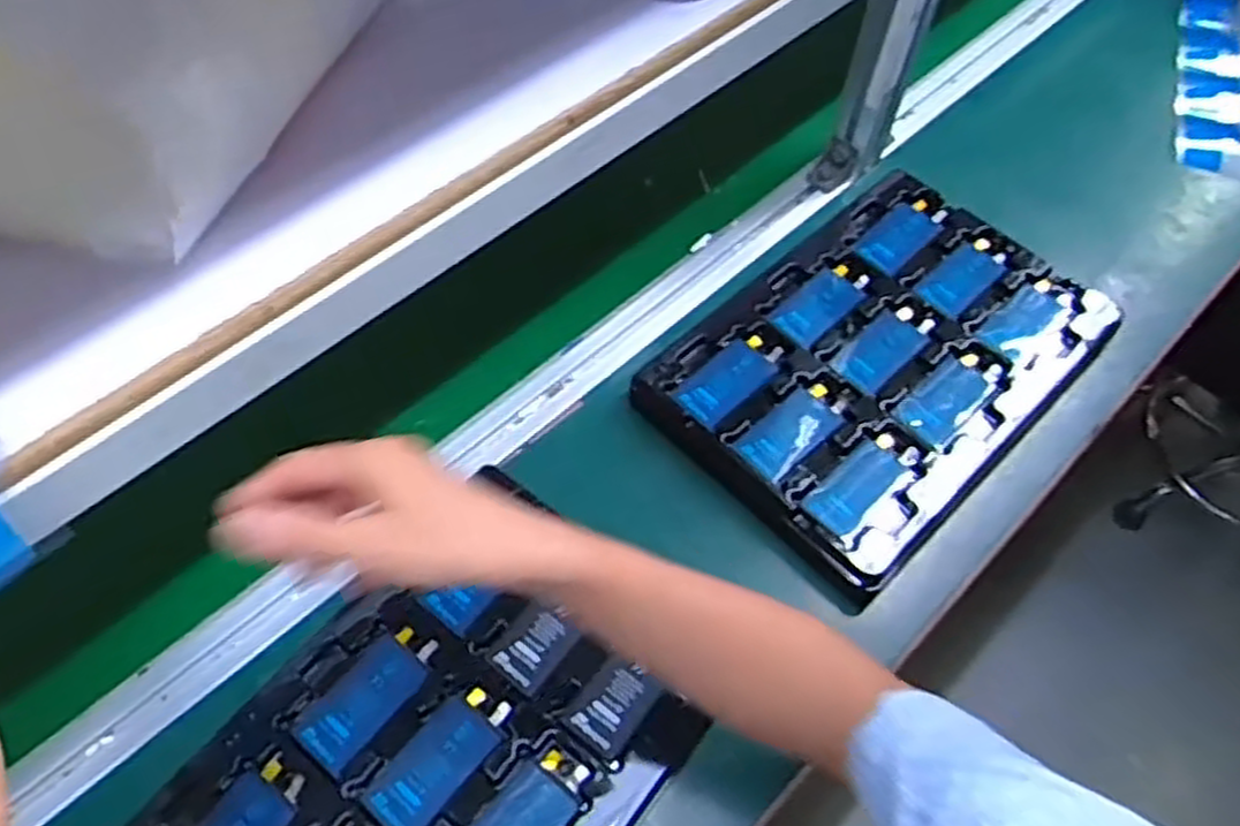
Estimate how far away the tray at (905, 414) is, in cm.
71.3
